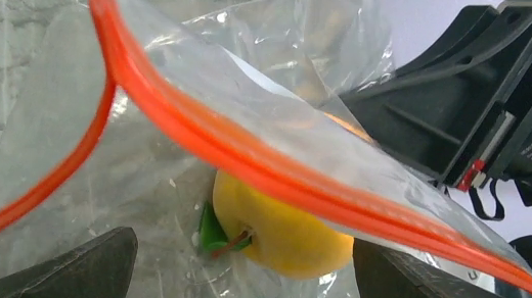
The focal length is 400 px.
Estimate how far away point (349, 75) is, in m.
0.418
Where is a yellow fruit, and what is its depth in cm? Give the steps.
Location: (294, 244)
Opposite edges: (213, 204), (342, 266)
Size in pixels = sqrt((342 - 213)^2 + (266 - 204)^2) = 143 px
Actual size ≈ 6.6 cm
Distance = focal length * actual size / size in pixels = 400 * 6.6 / 143 = 18.5 cm
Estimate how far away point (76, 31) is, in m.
0.162
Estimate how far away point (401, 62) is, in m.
0.631
